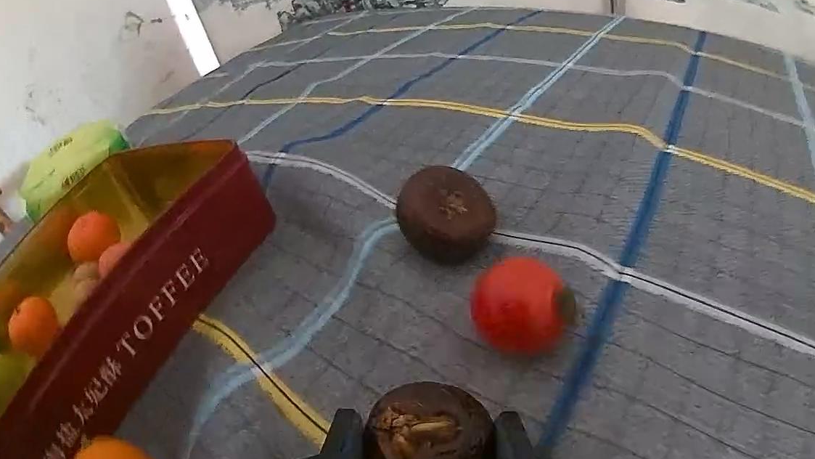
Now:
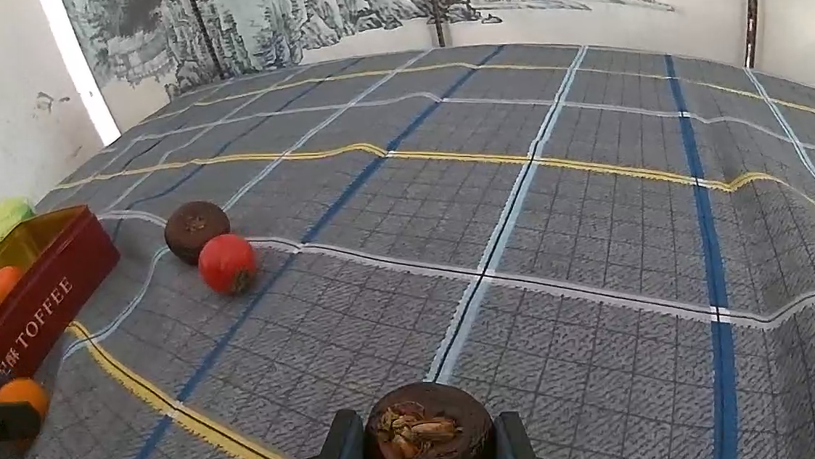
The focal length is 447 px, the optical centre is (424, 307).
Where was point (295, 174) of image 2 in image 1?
[546, 146]
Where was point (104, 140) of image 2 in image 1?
[201, 67]
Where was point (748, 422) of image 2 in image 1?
out of view
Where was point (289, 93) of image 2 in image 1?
[465, 35]
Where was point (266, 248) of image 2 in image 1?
[569, 258]
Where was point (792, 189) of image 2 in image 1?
out of view
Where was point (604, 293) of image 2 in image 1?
out of view
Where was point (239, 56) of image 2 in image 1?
out of view
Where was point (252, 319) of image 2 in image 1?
[600, 389]
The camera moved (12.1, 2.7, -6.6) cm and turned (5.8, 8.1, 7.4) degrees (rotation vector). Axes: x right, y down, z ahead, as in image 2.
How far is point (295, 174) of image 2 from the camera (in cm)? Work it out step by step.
Same point in image 1: (546, 146)
Lens distortion: too large to triangulate
Depth by eye ≈ 31.1 cm
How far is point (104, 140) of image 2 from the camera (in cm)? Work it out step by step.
Same point in image 1: (201, 67)
Lens distortion: too large to triangulate
Depth by eye ≈ 103.5 cm
